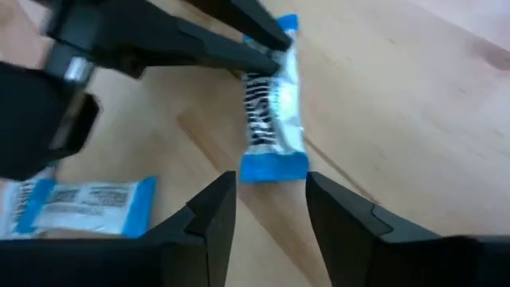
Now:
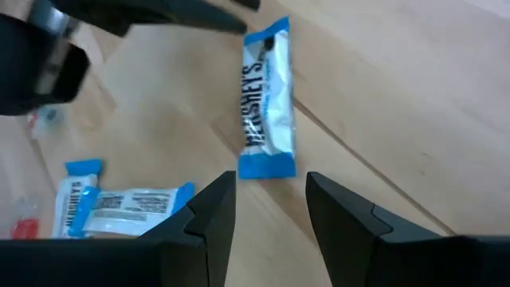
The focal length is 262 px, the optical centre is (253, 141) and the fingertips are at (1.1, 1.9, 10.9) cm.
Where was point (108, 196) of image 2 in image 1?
[64, 190]
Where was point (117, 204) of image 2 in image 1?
[73, 198]
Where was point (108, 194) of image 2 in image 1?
[64, 187]
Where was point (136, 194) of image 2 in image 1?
[94, 187]
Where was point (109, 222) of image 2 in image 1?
[63, 217]
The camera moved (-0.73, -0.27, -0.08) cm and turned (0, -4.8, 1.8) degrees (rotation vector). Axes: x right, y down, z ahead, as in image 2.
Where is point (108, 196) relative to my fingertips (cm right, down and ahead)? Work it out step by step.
Match in image 1: (64, 190)
Lens distortion: small, but the parallax is too slight for a reliable depth
Depth: about 16.9 cm
Right of the camera: about -9.5 cm
Down from the camera: about 3.6 cm
From the fingertips = (right, down, depth) - fingertips = (-9.5, 3.6, 16.9) - (1.1, 1.9, 10.9) = (-10.6, 1.7, 6.0) cm
Is that point where the fingertips would close? no
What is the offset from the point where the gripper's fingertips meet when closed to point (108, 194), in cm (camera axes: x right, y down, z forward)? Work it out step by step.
Match in image 1: (64, 187)
Lens distortion: small, but the parallax is too slight for a reliable depth
Depth: about 17.0 cm
Right of the camera = (x - centre x) * depth / focal length = (108 - 253) * 17.0 / 262 = -9.4 cm
Down from the camera = (y - centre y) * depth / focal length = (194 - 141) * 17.0 / 262 = 3.4 cm
From the fingertips = (right, down, depth) - fingertips = (-9.4, 3.4, 17.0) - (1.1, 1.9, 10.9) = (-10.5, 1.5, 6.1) cm
Is that point where the fingertips would close? no
